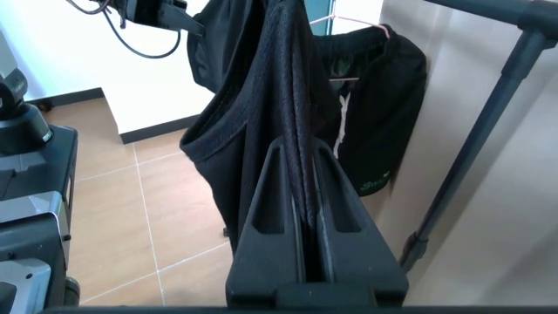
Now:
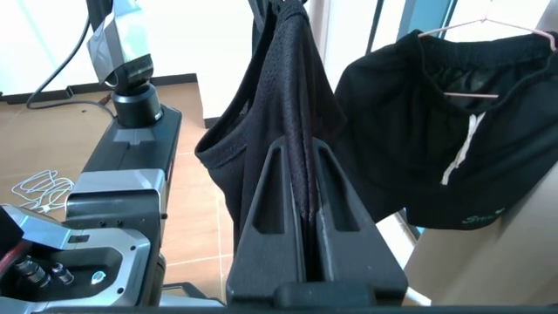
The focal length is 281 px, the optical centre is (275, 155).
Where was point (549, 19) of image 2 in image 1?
[386, 14]
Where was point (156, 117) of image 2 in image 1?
[44, 138]
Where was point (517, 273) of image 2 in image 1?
[409, 221]
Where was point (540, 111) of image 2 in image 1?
[391, 87]
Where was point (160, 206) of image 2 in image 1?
[60, 228]
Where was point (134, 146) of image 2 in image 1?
[21, 173]
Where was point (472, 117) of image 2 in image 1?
[341, 98]
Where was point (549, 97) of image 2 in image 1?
[394, 75]
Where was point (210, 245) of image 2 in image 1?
[145, 263]
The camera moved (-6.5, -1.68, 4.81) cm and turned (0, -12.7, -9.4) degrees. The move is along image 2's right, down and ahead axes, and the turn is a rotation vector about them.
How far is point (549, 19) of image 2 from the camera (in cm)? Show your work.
Match in image 1: (386, 14)
Lens distortion: too large to triangulate
Estimated depth: about 49.1 cm
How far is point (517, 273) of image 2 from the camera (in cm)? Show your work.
Match in image 1: (409, 221)
Lens distortion: too large to triangulate
Estimated depth: about 68.8 cm
